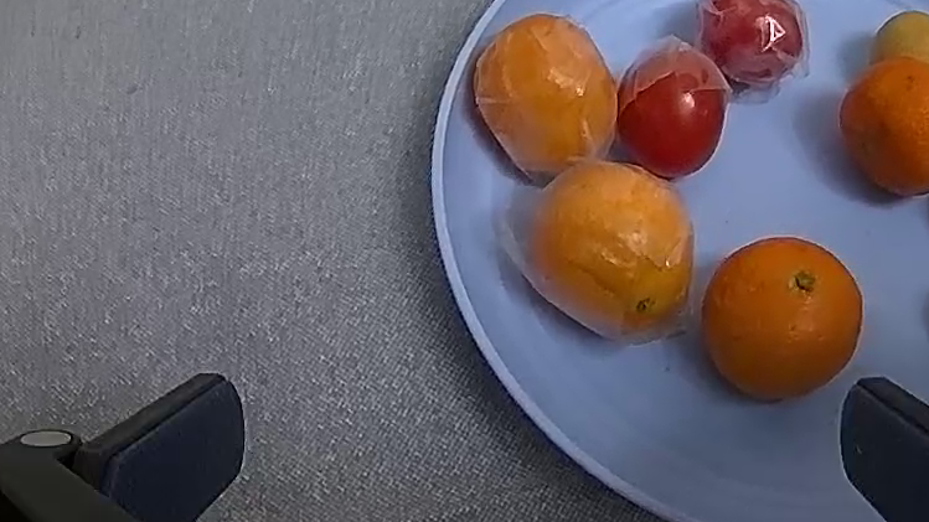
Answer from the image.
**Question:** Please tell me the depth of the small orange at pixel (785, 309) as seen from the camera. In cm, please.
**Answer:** approximately 20.1 centimetres

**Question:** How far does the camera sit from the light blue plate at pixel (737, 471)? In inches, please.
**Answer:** approximately 8.0 inches

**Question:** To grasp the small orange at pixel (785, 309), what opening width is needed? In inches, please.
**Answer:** approximately 1.5 inches

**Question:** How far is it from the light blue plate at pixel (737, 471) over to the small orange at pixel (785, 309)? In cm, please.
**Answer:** approximately 4.0 centimetres

